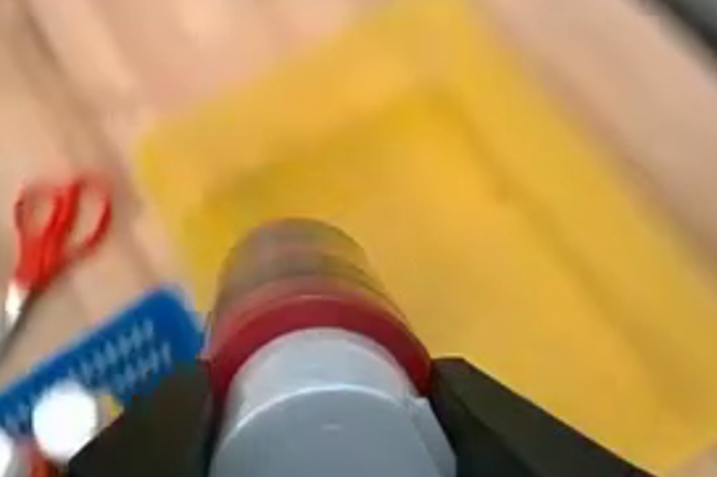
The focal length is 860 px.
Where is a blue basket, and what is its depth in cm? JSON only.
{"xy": [146, 341], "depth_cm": 40.9}
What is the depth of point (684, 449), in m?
0.381
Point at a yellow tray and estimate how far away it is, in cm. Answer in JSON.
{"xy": [399, 140], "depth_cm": 47.8}
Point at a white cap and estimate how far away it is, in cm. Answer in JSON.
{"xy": [69, 409], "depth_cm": 33.0}
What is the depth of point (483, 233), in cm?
44.5
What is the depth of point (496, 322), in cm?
42.3
